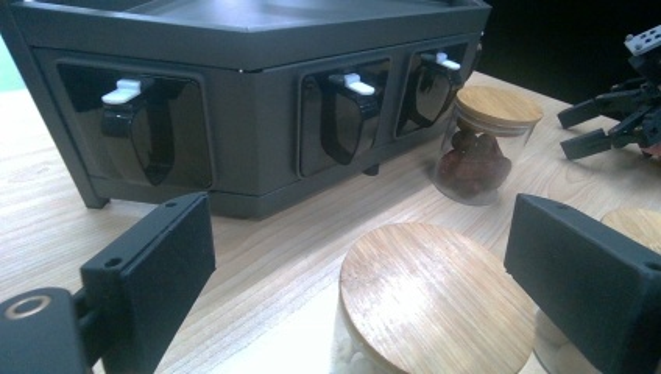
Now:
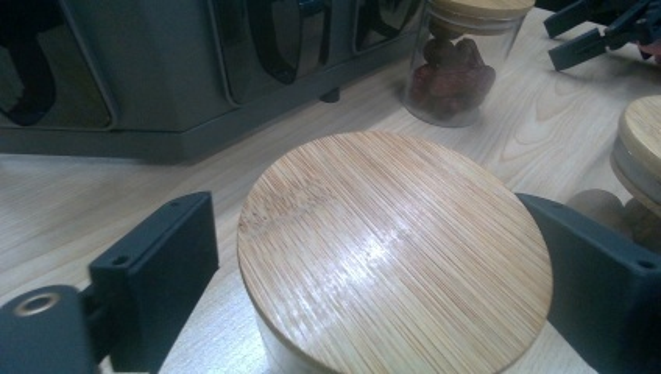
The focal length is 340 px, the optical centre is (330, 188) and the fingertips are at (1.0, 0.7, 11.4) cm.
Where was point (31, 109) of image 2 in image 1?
[157, 171]
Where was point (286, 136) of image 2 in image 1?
[334, 202]
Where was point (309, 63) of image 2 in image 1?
[363, 150]
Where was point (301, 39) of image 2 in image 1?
[360, 134]
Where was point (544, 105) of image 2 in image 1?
[556, 190]
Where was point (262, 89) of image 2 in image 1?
[323, 167]
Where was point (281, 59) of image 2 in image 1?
[339, 144]
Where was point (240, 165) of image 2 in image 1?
[298, 224]
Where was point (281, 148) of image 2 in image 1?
[330, 212]
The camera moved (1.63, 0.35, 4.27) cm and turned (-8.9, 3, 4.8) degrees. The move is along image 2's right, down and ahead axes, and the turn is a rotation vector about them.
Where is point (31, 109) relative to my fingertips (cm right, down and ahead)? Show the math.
Match in image 1: (157, 171)
Lens distortion: small
With the camera's turn undone = (157, 171) rotated by (8.9, -3, -4.8) degrees = (128, 132)
Parallax in x = 128 − 31 = 97 px
Pixels from centre = 128 − 330 = -202 px
Depth = (focal length × move right − pixels from centre × move ahead) / parallax = (340 × 1.63 − (-202) × 4.27) / 97 = (554.2 − (-862.54)) / 97 = 1416.74 / 97 = 14.6 cm
Right of the camera ≈ -13.0 cm
Down from the camera ≈ -3.4 cm
Offset = (right, down, depth) − fingertips = (-13.0, -3.4, 14.6) − (1.0, 0.7, 11.4) = (-14.0, -4.1, 3.2) cm
Would closing now pinch that exact spot? no
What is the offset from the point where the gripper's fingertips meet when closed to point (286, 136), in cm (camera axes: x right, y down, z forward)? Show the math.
Match in image 1: (334, 202)
Lens distortion: small
With the camera's turn undone = (334, 202) rotated by (8.9, -3, -4.8) degrees = (315, 149)
Parallax in x = 315 − 286 = 29 px
Pixels from centre = 315 − 330 = -15 px
Depth = (focal length × move right − pixels from centre × move ahead) / parallax = (340 × 1.63 − (-15) × 4.27) / 29 = (554.2 − (-64.05)) / 29 = 618.25 / 29 = 21.3 cm
Right of the camera = (x − centre x) × depth / focal length = (286 − 330) × 21.3 / 340 = -2.8 cm
Down from the camera = (y − centre y) × depth / focal length = (136 − 188) × 21.3 / 340 = -3.3 cm
Offset = (right, down, depth) − fingertips = (-2.8, -3.3, 21.3) − (1.0, 0.7, 11.4) = (-3.8, -4.0, 9.9) cm
Would closing now pinch that exact spot? no
